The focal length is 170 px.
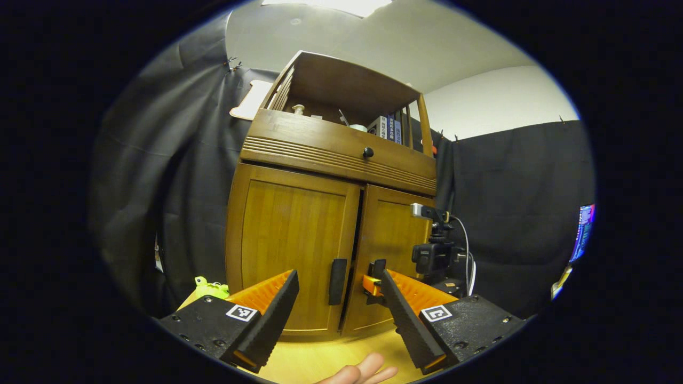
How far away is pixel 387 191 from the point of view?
398 mm

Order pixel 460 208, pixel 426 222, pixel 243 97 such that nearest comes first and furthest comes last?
pixel 426 222, pixel 243 97, pixel 460 208

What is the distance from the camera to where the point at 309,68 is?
1.646 feet

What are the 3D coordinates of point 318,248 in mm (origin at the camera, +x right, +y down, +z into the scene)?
(-44, 124, 326)

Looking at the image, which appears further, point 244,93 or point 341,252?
point 244,93

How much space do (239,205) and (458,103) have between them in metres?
1.949

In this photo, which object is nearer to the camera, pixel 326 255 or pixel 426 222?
pixel 326 255

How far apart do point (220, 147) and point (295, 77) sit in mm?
481

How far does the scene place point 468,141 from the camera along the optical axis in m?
1.023

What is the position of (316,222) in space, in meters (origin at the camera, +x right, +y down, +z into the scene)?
(-0.047, 0.063, 0.331)

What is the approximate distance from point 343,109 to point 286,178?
0.648m

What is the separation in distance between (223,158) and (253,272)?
592mm

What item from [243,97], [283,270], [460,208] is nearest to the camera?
[283,270]

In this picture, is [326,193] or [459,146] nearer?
[326,193]

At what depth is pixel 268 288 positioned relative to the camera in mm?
103

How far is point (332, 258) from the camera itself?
33.3cm

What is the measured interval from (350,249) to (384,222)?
0.356 ft

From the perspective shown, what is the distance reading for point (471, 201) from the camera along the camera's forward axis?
3.190 feet

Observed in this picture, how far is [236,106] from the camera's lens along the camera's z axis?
24.14 inches

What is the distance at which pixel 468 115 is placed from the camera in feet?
3.528

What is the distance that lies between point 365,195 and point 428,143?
36.1 cm

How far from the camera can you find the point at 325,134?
362mm

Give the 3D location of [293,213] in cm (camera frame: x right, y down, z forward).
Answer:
(-9.0, 4.1, 31.6)
